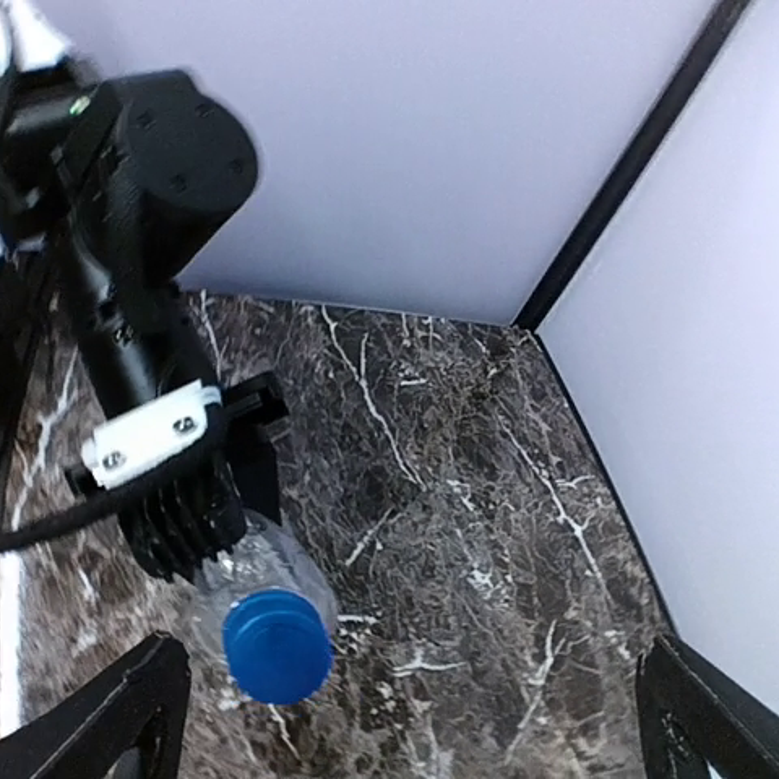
Moving forward 7.8 cm, would the gripper's fingertips go farther than the blue cap at pixel x=275, y=633?

yep

Which lateral direction should the bottle at pixel x=263, y=604 be displaced in so that it is horizontally centred in the frame, the camera remaining stationary?

right

The blue cap at pixel x=275, y=633 left or right of gripper?

left

i'm wondering: would 7 cm forward take the fingertips past the bottle at pixel x=263, y=604?

yep

